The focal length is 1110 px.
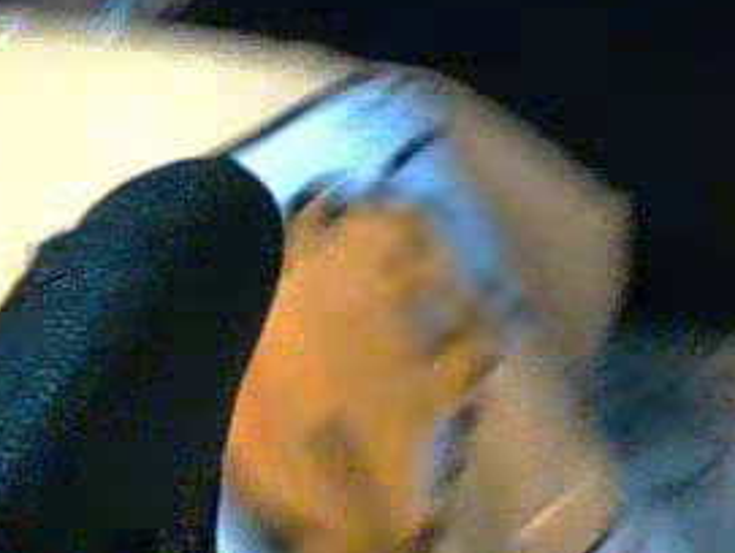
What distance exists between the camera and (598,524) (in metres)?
0.506

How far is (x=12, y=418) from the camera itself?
0.068m

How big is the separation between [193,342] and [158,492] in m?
0.011

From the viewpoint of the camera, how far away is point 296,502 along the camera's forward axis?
0.370 meters

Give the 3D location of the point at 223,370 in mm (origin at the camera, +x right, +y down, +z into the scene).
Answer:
(-11, 7, 92)

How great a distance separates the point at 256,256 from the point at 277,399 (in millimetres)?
280

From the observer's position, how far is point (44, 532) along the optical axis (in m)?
0.068

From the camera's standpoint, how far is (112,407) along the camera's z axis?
7.2 cm

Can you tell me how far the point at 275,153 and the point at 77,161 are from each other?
8.1 cm

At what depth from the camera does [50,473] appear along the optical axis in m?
0.067

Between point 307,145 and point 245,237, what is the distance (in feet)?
1.004

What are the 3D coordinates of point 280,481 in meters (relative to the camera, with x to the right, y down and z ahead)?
(-0.026, 0.064, 0.368)

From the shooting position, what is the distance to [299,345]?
0.383 meters

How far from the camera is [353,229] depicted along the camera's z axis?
399mm

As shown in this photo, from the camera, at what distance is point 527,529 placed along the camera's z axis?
46.1cm

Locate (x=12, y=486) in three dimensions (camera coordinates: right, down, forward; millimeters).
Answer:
(-19, 11, 65)

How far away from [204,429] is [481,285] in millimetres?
362

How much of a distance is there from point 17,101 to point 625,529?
0.331 meters
